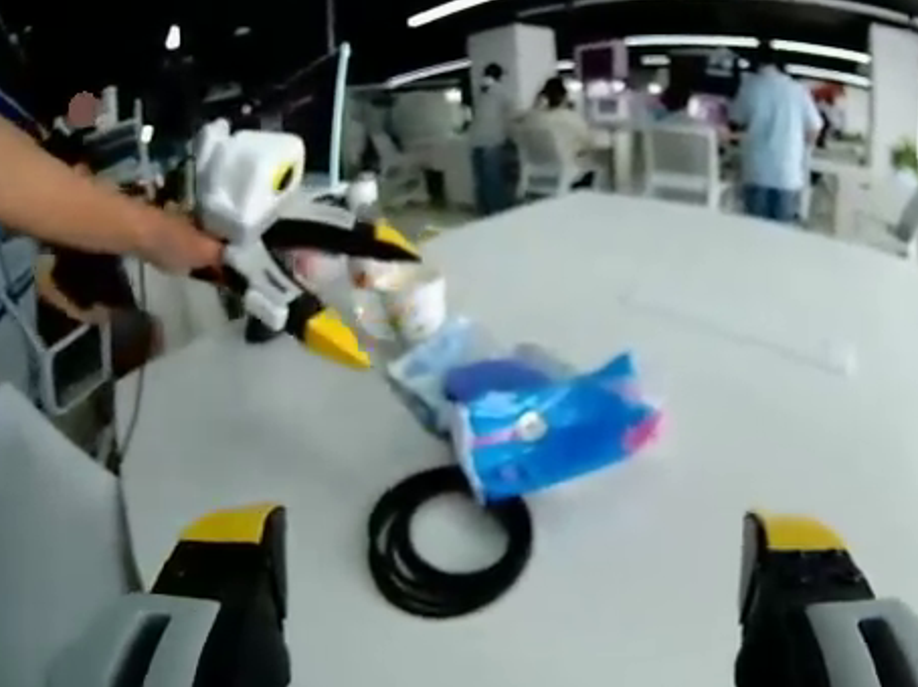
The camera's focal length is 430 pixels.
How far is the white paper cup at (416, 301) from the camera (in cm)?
43.0
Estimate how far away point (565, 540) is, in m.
0.241
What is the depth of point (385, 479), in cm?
29.4
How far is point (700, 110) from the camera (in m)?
2.768
